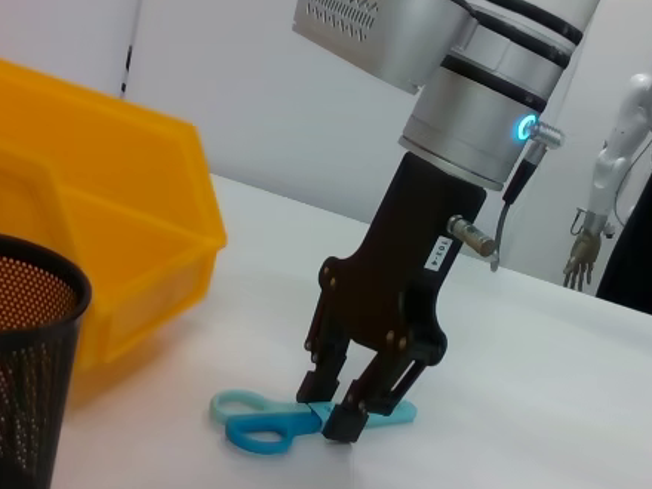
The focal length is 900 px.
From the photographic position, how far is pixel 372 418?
499 millimetres

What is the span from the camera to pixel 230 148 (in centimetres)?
88.2

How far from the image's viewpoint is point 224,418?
1.503ft

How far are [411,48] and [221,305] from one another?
11.37 inches

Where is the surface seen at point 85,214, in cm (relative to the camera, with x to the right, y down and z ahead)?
(-14.4, -1.8, 54.6)

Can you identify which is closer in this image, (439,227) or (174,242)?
(439,227)

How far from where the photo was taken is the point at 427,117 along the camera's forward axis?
39.8 centimetres

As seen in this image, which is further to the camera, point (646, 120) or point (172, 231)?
point (646, 120)

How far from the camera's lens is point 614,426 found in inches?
22.37

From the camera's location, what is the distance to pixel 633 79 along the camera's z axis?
2265 millimetres

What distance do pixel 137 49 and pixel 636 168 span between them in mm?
1734

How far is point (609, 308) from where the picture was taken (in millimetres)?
777

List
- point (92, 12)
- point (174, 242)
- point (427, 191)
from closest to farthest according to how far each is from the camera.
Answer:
point (427, 191) → point (174, 242) → point (92, 12)

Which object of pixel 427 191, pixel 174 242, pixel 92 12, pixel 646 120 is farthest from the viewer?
pixel 646 120

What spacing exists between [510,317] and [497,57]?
0.356 m

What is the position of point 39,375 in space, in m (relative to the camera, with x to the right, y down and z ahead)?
(-0.096, 0.044, 0.305)

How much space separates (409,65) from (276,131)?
1.717ft

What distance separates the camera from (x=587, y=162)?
248.7 centimetres

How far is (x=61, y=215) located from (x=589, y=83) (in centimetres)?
224.2

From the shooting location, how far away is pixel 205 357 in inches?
20.47

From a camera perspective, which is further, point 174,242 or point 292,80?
point 292,80

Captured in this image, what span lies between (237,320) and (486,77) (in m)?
0.260

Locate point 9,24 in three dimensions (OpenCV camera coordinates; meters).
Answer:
(-0.229, -0.160, 0.667)
